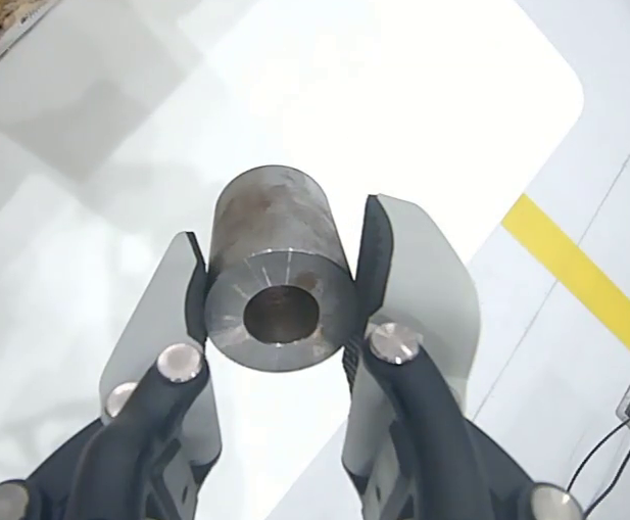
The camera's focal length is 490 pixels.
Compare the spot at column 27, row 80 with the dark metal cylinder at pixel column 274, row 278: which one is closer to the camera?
the dark metal cylinder at pixel column 274, row 278
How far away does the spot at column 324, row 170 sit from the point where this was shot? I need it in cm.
34.0 centimeters
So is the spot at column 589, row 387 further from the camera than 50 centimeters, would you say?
yes
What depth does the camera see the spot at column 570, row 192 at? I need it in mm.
1165 millimeters
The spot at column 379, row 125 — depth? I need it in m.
0.353 meters
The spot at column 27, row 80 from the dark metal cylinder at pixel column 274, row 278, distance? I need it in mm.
267 millimeters
